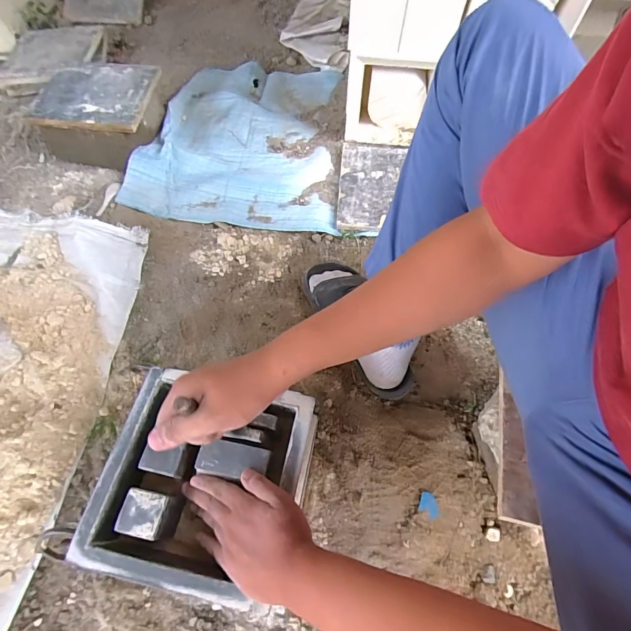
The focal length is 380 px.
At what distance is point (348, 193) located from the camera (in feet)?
2.797

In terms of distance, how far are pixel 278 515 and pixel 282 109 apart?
981 mm

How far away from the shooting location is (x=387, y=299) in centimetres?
35.9

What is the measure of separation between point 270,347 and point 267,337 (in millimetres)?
353

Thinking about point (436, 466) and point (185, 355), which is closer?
point (436, 466)

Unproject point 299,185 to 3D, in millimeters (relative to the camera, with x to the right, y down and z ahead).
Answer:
(-37, -302, 876)

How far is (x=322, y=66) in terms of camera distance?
1.097m

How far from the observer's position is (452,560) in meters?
0.528

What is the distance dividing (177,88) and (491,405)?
1123 mm

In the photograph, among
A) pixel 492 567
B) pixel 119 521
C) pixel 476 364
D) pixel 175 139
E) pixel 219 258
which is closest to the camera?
pixel 119 521

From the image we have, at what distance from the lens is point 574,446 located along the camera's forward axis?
34.2 cm

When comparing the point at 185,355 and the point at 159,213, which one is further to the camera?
the point at 159,213

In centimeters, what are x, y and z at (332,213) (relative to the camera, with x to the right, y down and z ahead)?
(3.7, -22.8, 84.1)

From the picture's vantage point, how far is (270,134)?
0.969m

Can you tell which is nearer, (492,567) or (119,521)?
(119,521)

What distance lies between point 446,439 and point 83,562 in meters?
0.508

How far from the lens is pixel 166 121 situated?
95.6 centimetres

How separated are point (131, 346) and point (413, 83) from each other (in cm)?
81.1

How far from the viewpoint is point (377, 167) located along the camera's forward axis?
0.889 m

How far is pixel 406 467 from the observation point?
58.1 cm

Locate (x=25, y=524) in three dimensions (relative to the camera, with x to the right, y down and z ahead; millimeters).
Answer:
(-407, 293, 532)

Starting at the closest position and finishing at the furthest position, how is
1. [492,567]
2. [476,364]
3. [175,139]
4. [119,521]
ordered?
1. [119,521]
2. [492,567]
3. [476,364]
4. [175,139]

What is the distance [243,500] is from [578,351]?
38.7 centimetres
